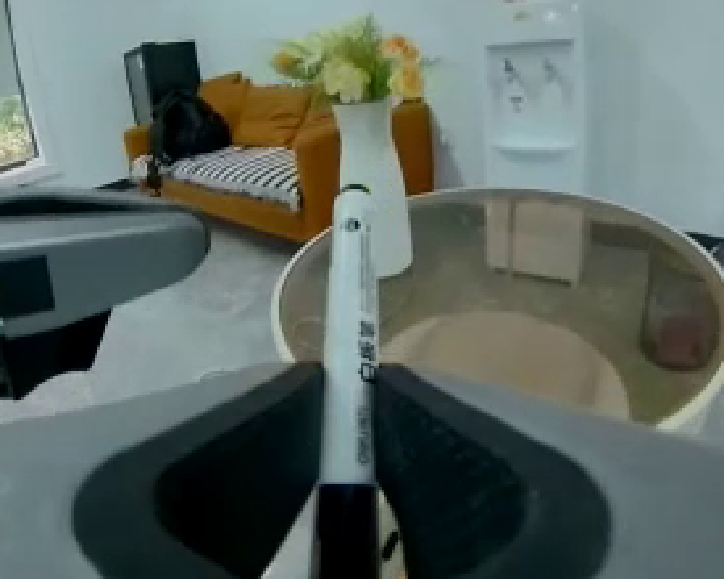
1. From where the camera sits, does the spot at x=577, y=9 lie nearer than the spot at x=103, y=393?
yes
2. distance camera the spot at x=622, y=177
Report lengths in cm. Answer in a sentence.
The distance between the lens and the spot at x=622, y=177 is 119.3 cm.
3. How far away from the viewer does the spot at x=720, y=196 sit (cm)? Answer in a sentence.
The range from the camera to the spot at x=720, y=196 is 102.0 cm.
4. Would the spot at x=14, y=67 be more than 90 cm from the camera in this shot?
yes
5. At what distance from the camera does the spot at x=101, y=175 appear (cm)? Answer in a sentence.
Seen from the camera, the spot at x=101, y=175 lies at a depth of 272.2 cm.
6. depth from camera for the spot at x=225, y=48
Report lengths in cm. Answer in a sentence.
The distance from the camera to the spot at x=225, y=48 comes out to 207.1 cm.
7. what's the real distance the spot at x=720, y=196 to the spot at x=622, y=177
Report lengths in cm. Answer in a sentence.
Going straight from the spot at x=720, y=196 to the spot at x=622, y=177 covers 33.4 cm.
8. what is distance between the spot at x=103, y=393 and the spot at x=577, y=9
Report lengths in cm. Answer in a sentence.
The Euclidean distance from the spot at x=103, y=393 to the spot at x=577, y=9 measures 163.8 cm.
